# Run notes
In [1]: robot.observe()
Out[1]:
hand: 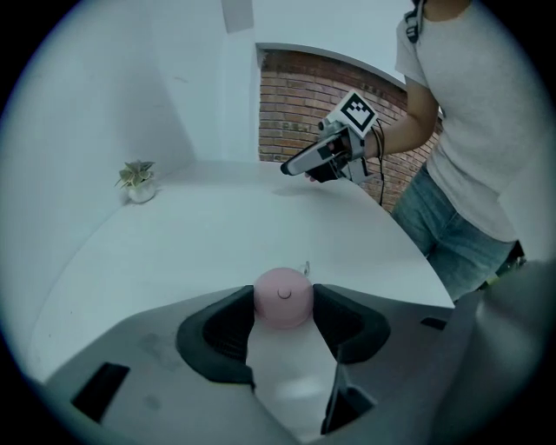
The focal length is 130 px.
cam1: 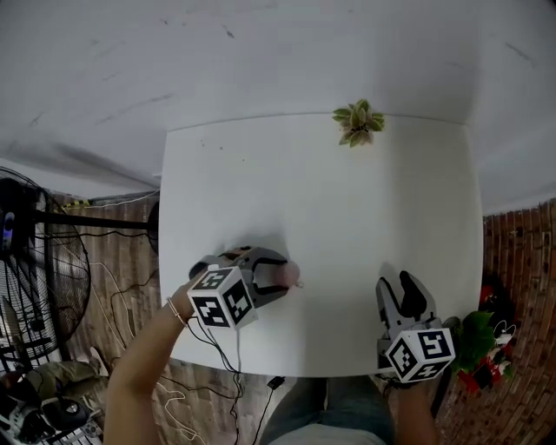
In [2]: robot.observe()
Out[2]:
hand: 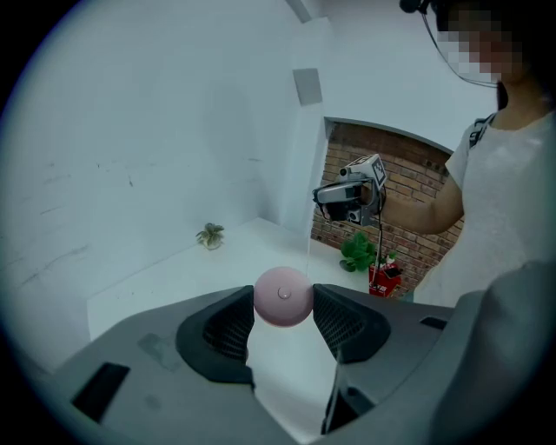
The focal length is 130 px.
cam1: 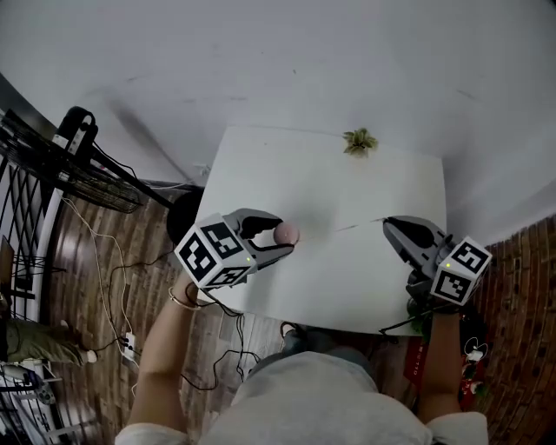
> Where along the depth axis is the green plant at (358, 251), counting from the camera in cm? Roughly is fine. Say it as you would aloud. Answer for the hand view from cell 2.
forty-two centimetres
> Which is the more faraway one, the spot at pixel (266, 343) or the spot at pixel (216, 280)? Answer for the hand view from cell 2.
the spot at pixel (216, 280)
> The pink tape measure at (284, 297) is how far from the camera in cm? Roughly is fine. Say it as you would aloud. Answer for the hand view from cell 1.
nine centimetres
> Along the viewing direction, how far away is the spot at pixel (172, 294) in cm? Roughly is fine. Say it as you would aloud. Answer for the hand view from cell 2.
twenty-six centimetres
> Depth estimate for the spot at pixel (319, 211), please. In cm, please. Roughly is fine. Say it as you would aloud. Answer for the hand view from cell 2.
one hundred six centimetres
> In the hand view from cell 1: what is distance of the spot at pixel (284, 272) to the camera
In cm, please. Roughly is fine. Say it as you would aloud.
ten centimetres
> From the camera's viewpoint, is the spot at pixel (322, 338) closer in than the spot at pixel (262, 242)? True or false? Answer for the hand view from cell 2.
true
